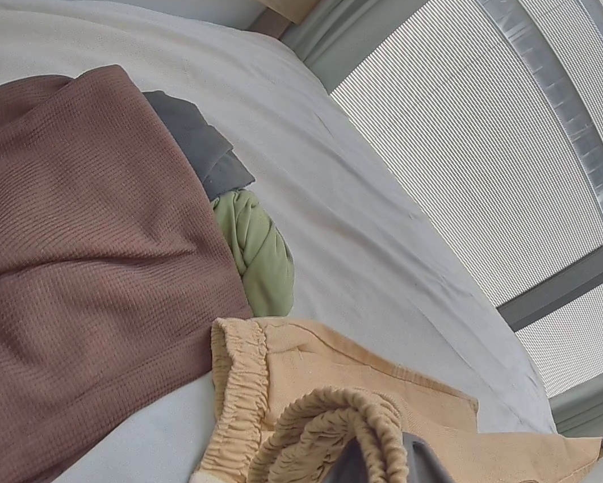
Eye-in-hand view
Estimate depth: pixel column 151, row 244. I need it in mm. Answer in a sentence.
Pixel column 151, row 244 sits 193 mm from the camera.

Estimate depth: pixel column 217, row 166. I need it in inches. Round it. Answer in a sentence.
Pixel column 217, row 166 is at a depth of 11 in.

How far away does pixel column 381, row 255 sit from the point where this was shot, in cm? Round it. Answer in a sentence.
Pixel column 381, row 255 sits 52 cm from the camera.

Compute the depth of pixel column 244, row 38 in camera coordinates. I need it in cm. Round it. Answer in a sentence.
Seen from the camera, pixel column 244, row 38 lies at a depth of 71 cm.

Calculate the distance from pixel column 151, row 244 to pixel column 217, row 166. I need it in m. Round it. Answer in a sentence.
Measured in 3D, the distance from pixel column 151, row 244 to pixel column 217, row 166 is 0.11 m.

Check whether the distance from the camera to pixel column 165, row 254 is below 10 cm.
no

